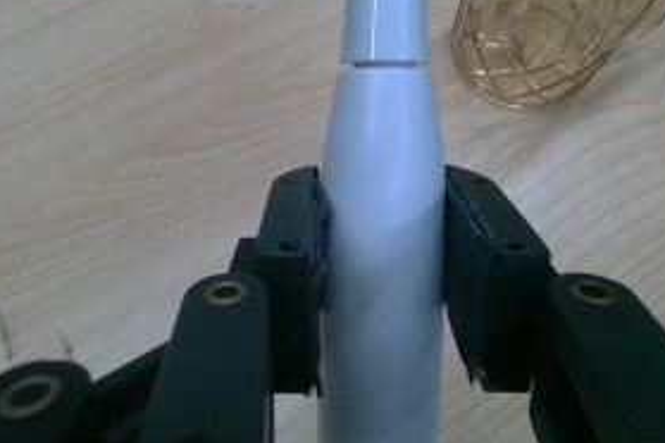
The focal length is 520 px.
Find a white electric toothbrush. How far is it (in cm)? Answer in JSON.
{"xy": [384, 179], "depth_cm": 8.9}
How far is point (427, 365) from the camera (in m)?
0.096
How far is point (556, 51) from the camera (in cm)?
20.9
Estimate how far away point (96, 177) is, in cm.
23.6
